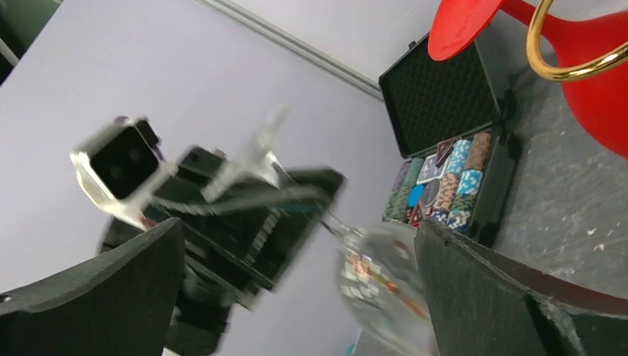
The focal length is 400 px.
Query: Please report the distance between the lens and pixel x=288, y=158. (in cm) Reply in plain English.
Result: The range from the camera to pixel x=288, y=158 is 99.2 centimeters.
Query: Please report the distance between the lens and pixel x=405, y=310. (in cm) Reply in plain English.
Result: The range from the camera to pixel x=405, y=310 is 22.4 centimeters.
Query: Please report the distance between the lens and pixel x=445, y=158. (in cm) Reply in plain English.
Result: The range from the camera to pixel x=445, y=158 is 75.5 centimeters.
